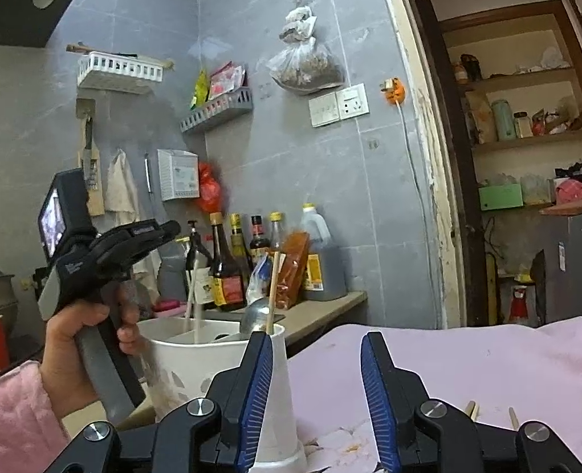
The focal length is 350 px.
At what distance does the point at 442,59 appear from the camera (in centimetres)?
149.3

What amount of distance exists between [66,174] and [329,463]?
34.0cm

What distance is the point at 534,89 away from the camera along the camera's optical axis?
1.576 meters

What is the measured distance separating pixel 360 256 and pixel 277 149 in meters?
0.402

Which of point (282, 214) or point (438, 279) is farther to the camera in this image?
point (282, 214)

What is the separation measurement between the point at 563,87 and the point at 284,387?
2243mm

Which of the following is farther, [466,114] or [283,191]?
[466,114]

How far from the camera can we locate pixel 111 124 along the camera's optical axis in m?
0.921

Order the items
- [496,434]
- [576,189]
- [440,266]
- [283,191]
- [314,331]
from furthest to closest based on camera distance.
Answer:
[576,189], [283,191], [440,266], [314,331], [496,434]

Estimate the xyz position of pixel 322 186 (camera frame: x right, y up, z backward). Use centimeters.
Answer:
(8.5, 13.7, -95.8)

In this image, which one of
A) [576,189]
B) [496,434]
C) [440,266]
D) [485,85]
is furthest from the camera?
[485,85]

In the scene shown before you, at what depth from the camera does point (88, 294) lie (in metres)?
0.253

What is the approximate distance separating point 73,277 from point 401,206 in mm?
755

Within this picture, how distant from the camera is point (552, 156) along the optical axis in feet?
5.116

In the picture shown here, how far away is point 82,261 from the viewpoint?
0.792 ft

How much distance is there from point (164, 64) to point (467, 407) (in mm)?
1118

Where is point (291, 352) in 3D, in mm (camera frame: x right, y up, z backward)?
(-1, -220, -642)

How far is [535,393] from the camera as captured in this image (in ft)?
0.855

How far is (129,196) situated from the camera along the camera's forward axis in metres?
0.906

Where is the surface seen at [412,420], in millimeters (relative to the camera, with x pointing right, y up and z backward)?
(29, -44, -72)

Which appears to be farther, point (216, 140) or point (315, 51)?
point (216, 140)

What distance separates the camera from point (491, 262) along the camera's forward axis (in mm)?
1601

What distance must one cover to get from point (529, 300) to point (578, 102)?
3.925 ft
